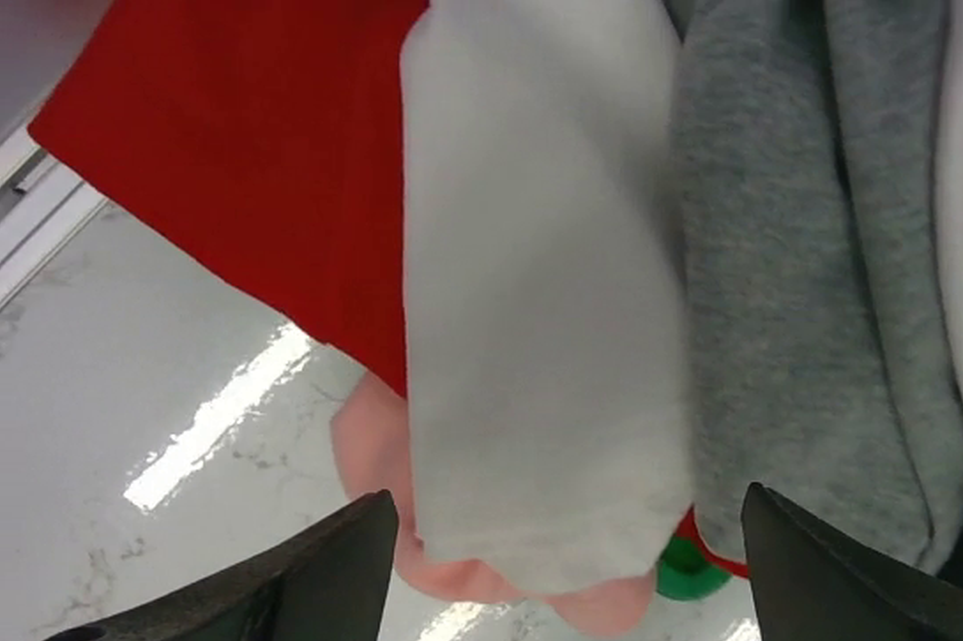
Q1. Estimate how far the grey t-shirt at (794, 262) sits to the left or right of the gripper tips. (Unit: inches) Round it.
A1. 2 inches right

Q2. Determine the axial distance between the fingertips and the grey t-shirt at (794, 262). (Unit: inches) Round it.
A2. 2 inches

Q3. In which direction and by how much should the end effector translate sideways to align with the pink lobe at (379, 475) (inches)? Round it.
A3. 2 inches left

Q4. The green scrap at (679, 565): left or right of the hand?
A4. right

